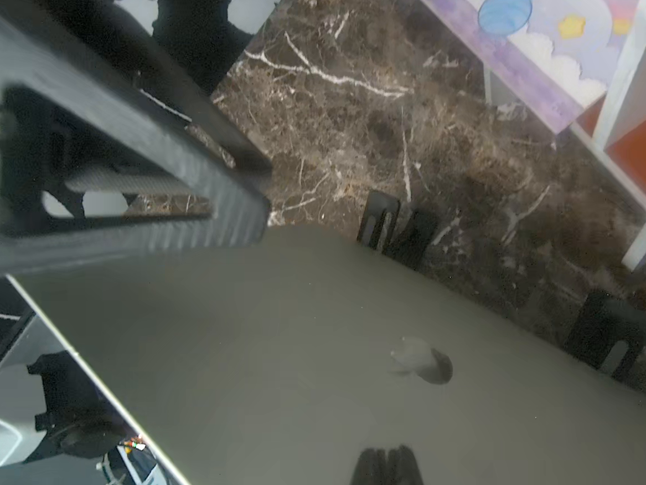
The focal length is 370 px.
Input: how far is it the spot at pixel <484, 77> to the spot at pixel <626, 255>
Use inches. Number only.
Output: 9.0
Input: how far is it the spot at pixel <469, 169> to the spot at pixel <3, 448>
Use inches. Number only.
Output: 18.4
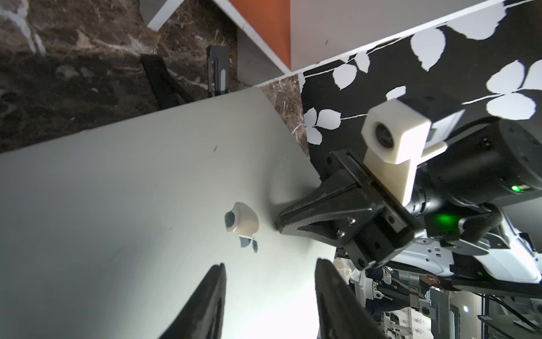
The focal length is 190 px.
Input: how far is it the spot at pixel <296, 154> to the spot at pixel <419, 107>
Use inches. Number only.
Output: 6.5
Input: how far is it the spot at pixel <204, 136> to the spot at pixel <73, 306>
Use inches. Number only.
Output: 5.1
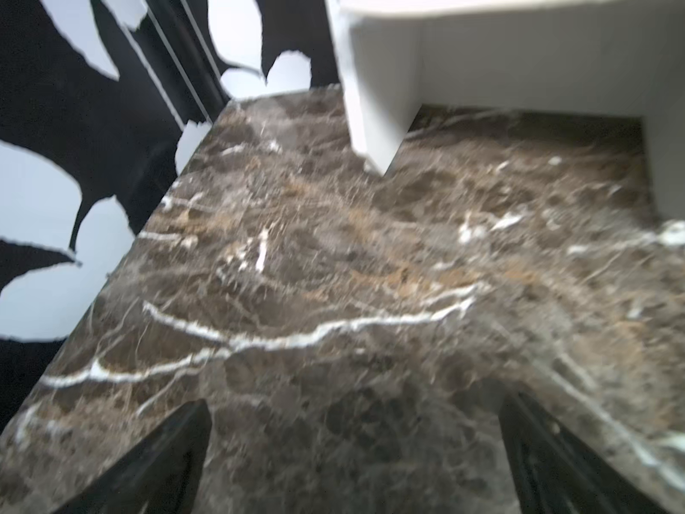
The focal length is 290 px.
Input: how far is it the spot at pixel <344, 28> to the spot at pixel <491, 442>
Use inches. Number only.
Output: 7.8
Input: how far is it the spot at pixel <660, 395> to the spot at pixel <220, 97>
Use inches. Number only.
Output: 19.9
